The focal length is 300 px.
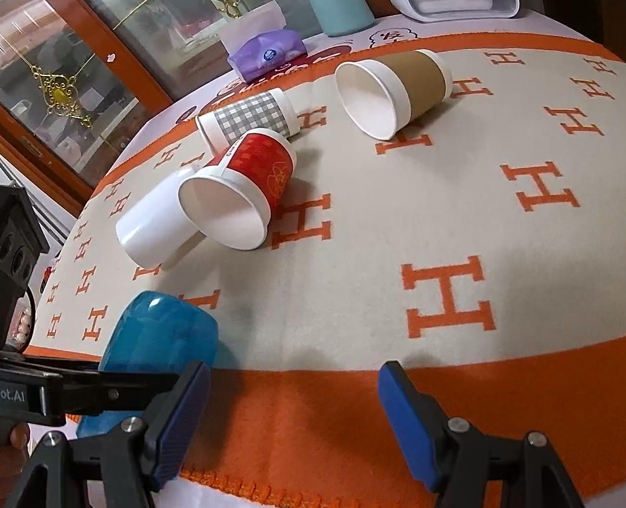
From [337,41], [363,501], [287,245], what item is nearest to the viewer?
[363,501]

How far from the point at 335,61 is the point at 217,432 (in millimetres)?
477

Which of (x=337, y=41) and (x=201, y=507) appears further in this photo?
(x=337, y=41)

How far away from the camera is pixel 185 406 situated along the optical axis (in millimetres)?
80

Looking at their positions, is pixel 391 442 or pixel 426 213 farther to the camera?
pixel 426 213

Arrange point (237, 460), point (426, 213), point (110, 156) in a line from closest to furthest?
point (237, 460) → point (426, 213) → point (110, 156)

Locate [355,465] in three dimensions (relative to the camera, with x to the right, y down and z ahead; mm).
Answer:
(21, 96, 110)

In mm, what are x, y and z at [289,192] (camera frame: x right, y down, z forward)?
(-18, -50, 237)

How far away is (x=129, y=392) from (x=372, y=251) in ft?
0.490

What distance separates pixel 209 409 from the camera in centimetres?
15.5

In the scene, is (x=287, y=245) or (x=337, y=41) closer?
(x=287, y=245)

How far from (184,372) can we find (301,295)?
0.092 metres

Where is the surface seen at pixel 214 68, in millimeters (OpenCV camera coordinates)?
(-259, -525, 675)

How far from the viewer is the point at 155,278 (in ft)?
0.827

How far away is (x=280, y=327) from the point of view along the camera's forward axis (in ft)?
0.556

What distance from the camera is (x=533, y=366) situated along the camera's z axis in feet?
0.337

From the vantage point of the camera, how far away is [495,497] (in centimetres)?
7.6

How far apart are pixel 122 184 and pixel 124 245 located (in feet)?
1.192

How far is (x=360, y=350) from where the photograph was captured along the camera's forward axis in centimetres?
14.3

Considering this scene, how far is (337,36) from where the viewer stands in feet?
1.592

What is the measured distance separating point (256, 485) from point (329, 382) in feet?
0.230

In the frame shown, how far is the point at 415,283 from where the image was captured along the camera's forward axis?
0.498 feet

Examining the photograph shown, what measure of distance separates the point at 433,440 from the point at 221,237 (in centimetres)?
19.9
